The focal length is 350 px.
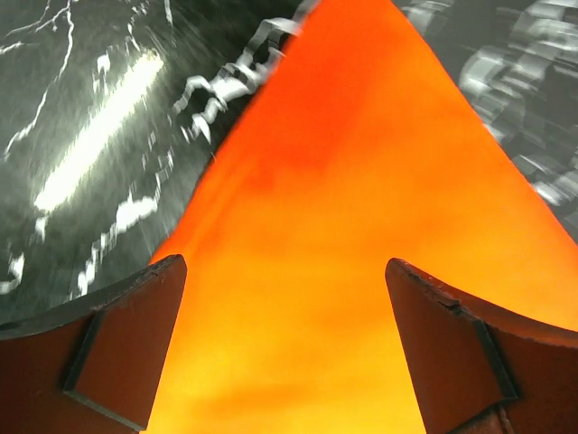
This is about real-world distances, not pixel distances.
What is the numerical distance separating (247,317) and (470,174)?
187 mm

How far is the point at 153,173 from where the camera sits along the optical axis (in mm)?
210

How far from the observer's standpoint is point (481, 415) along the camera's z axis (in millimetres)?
76

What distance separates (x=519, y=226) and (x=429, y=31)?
0.533 ft

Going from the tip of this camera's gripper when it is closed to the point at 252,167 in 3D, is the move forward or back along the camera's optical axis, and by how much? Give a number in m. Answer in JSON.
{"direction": "forward", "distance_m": 0.068}

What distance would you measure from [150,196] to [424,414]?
183mm

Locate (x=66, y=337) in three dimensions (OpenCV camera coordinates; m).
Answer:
(-0.045, 0.024, 0.070)

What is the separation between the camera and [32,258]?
22.0 centimetres

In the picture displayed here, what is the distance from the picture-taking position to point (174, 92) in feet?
0.633

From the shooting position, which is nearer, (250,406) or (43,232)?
(43,232)

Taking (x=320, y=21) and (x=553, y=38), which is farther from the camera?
(x=553, y=38)

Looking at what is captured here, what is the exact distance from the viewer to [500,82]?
22.4 centimetres

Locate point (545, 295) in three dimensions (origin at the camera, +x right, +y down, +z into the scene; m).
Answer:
(0.207, 0.061, 0.282)

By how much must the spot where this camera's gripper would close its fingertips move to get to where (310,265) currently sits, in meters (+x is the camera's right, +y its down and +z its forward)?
(0.016, 0.012, 0.097)

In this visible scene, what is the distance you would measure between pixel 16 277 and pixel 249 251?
150mm

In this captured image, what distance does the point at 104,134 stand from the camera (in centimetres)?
19.6

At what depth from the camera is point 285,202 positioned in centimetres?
23.0

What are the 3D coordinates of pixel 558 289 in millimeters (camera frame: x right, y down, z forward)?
(219, 57, 284)

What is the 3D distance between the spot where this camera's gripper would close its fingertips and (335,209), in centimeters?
9.7

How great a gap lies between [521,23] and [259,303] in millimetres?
242

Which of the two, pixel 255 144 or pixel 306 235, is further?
pixel 306 235

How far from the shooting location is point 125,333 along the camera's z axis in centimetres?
9.5

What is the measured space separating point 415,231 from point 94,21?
22.9 centimetres

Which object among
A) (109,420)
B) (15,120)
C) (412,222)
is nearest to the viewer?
(109,420)

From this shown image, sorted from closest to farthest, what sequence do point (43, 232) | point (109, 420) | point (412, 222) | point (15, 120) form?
1. point (109, 420)
2. point (15, 120)
3. point (43, 232)
4. point (412, 222)

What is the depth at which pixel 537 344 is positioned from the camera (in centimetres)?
5.9

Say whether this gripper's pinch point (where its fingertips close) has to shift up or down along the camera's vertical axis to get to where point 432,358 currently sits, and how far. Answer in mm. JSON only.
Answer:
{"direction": "down", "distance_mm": 21}
